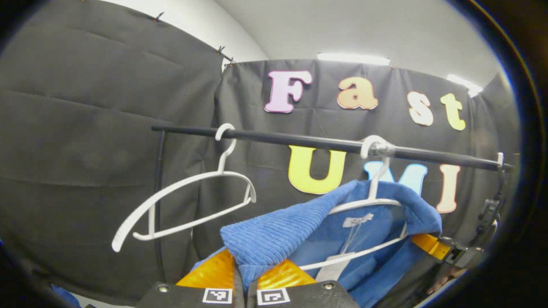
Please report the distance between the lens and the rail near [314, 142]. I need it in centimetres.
26.5 centimetres
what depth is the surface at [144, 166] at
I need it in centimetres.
78.1 centimetres
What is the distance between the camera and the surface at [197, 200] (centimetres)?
112.1 centimetres
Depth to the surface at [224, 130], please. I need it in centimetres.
30.9 centimetres
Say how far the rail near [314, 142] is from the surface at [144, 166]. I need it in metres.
0.901 metres
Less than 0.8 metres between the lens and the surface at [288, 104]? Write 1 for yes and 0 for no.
0
